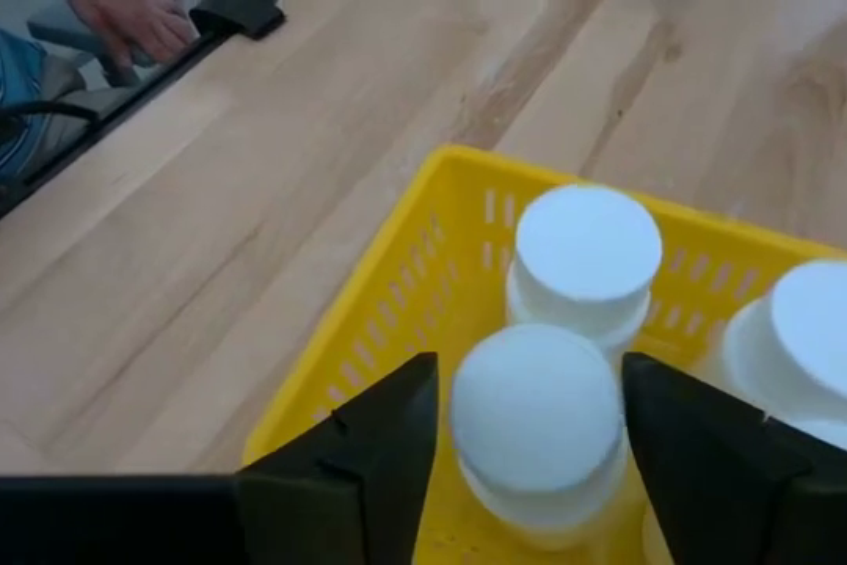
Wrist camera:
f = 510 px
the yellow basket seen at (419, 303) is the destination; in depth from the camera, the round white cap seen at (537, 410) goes farther
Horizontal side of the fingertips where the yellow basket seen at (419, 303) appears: left
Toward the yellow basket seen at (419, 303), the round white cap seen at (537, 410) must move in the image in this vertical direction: up.
